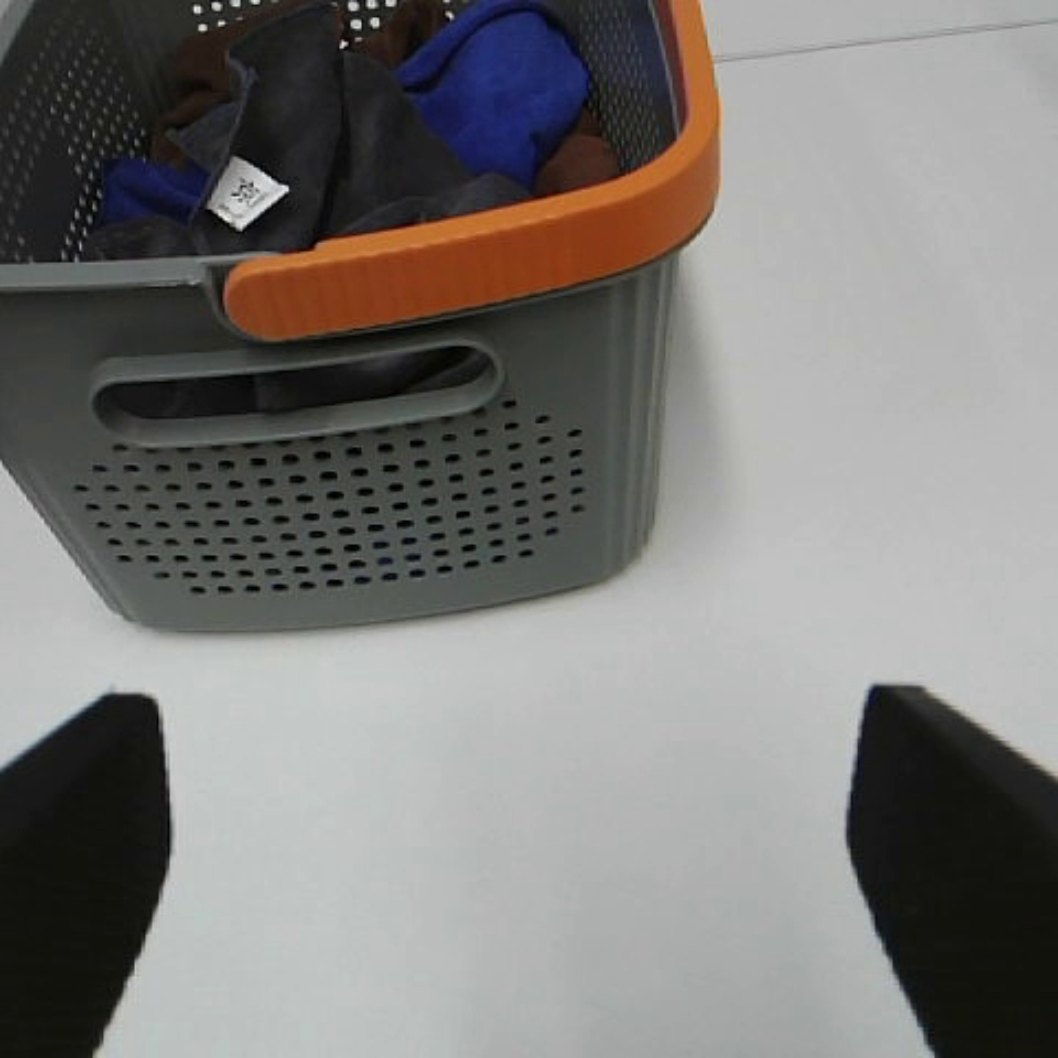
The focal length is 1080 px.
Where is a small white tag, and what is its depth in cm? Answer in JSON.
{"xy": [245, 197], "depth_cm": 43.8}
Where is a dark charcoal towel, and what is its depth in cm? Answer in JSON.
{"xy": [320, 137], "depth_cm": 46.9}
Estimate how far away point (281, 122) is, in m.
0.47
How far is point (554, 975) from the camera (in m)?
0.34
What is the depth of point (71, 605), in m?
0.45
